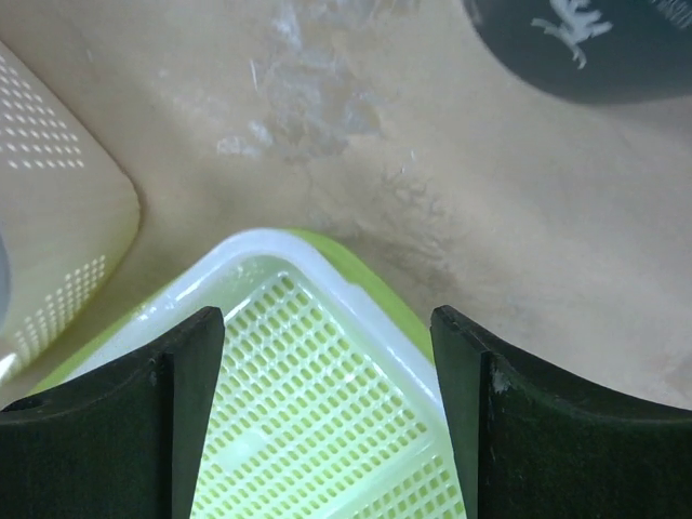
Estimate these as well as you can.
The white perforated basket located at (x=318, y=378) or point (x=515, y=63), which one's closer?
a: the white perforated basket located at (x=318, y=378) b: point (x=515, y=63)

b: point (x=515, y=63)

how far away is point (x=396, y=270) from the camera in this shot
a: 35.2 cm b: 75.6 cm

a: 35.2 cm

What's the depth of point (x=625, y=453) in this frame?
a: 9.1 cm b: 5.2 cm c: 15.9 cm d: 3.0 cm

b: 5.2 cm

